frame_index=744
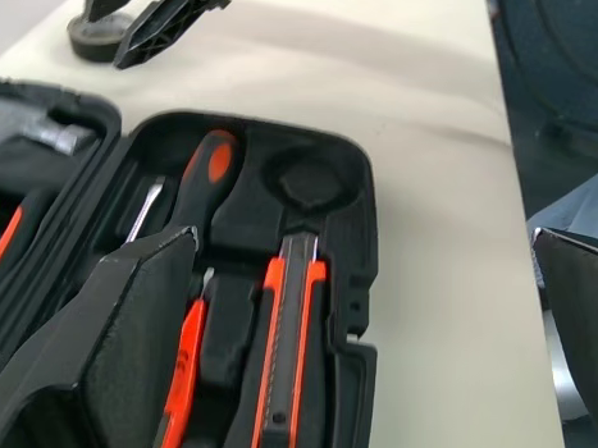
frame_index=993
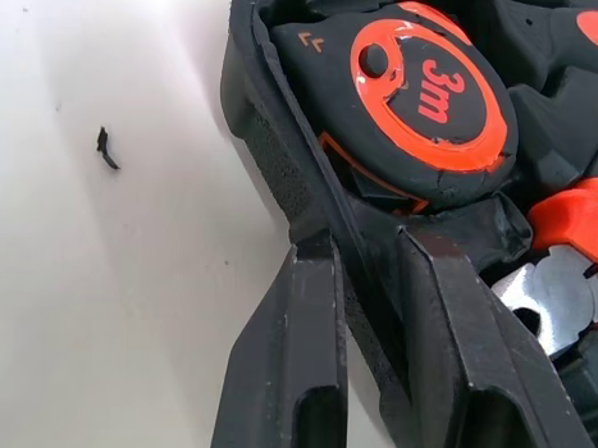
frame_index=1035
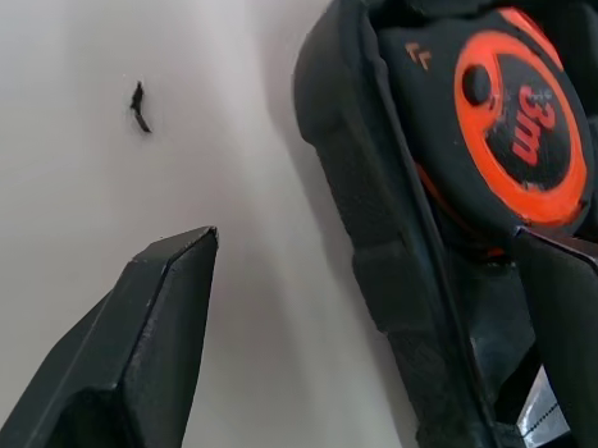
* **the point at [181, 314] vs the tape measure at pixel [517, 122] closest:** point at [181, 314]
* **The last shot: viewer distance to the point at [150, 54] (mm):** 117
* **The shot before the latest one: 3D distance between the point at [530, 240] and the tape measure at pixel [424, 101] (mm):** 42
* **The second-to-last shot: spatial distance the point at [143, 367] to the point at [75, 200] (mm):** 40
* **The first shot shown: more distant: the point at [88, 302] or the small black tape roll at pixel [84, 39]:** small black tape roll at pixel [84, 39]
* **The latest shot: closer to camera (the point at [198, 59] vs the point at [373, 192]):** point at [373, 192]
